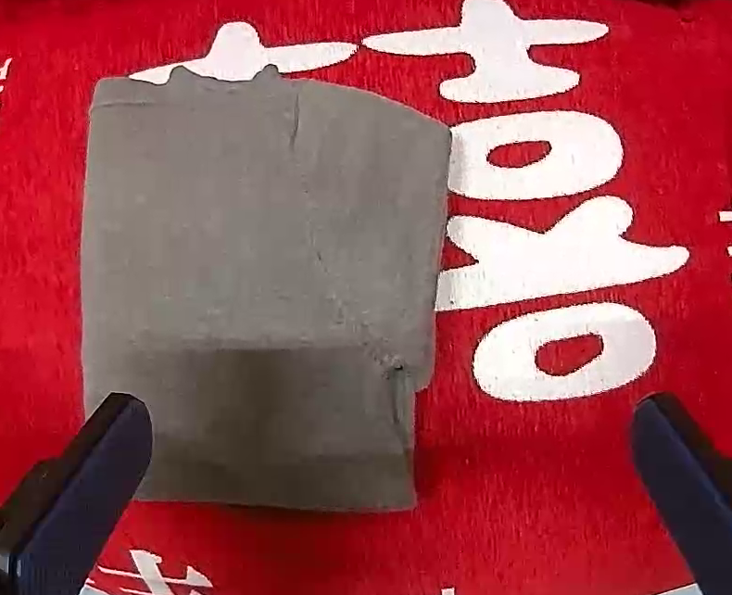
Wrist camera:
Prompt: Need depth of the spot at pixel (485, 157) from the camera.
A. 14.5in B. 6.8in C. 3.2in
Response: A.

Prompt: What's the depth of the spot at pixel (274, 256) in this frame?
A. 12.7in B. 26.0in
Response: A.

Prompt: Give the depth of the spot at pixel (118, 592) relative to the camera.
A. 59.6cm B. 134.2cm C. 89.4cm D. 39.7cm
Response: D.

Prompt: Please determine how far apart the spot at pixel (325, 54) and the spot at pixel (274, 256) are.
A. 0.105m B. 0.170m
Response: B.

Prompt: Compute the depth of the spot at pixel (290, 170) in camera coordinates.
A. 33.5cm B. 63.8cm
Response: A.

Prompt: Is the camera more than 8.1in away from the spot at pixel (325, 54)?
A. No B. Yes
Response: B.

